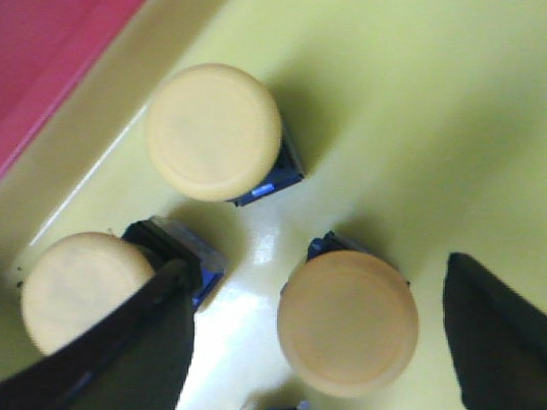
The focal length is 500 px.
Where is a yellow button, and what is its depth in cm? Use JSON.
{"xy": [213, 117], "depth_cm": 13.7}
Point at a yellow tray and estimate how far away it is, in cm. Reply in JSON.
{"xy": [453, 71], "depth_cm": 20.9}
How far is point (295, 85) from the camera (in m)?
0.21
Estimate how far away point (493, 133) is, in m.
0.20
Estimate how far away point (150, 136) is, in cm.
14.0
